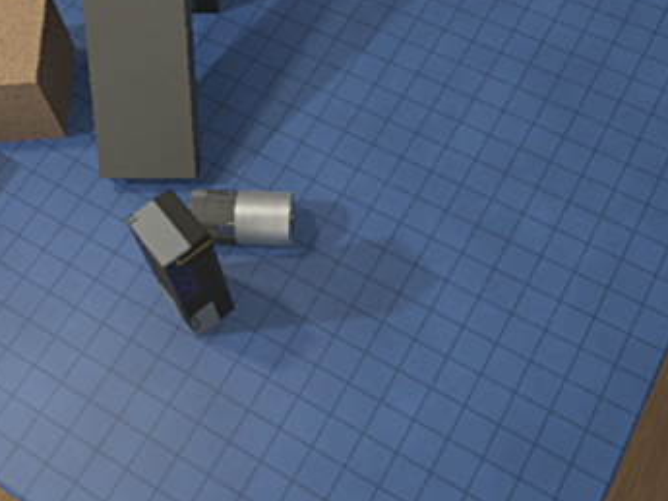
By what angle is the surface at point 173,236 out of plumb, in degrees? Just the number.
90
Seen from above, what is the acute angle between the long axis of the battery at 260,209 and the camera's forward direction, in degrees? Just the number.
84
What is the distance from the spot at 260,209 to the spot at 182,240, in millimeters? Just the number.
98
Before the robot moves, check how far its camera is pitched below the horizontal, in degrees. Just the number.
66
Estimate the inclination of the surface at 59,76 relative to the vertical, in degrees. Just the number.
0
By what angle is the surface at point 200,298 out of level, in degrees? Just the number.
90
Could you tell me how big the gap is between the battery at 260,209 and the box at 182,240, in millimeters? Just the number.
11
